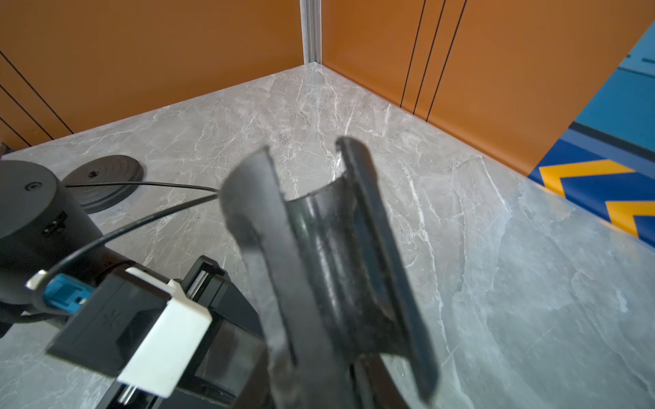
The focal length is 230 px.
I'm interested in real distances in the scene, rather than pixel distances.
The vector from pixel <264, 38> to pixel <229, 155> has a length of 387 mm.
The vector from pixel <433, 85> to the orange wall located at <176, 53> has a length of 564 mm.
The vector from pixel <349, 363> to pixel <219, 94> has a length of 620 mm.
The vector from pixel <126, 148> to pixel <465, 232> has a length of 577 mm.
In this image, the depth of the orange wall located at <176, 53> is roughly 523 mm.
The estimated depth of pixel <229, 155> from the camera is 404 mm.
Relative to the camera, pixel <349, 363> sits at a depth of 65 mm.
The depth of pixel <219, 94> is 556 mm.
